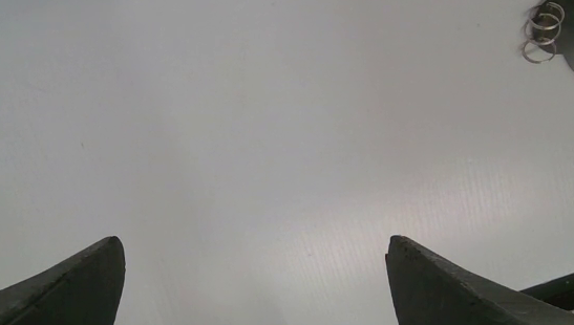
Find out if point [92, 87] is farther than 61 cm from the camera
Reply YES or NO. NO
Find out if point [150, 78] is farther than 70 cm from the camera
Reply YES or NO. NO
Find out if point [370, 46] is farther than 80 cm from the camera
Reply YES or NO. NO
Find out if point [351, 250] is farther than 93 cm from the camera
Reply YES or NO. NO
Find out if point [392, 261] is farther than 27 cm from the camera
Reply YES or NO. NO
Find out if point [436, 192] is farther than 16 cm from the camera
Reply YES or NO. YES
